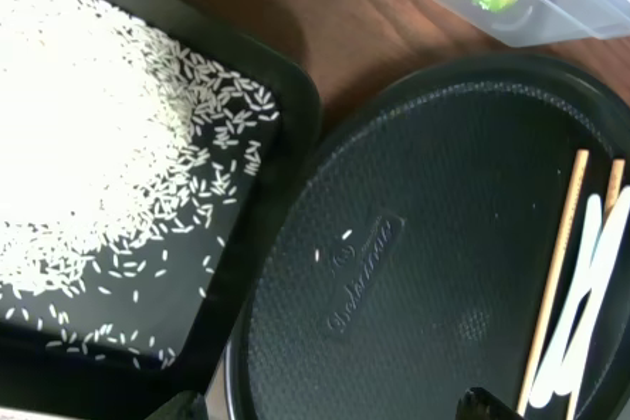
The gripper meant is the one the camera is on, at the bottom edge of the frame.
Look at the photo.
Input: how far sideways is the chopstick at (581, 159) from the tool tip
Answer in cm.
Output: 17.8 centimeters to the right.
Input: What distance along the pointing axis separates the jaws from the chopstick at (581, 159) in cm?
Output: 25.5 centimeters.
